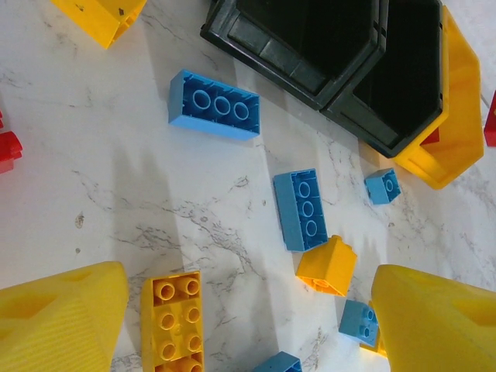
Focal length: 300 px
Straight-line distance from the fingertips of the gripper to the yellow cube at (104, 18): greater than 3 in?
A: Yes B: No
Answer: A
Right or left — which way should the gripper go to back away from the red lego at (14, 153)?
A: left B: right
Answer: B
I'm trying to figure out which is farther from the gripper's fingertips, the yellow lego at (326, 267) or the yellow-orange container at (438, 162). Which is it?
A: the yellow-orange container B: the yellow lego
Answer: A
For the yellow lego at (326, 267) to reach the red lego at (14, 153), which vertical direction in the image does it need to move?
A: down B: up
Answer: B
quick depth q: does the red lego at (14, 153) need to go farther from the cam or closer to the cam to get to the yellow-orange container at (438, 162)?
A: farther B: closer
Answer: A
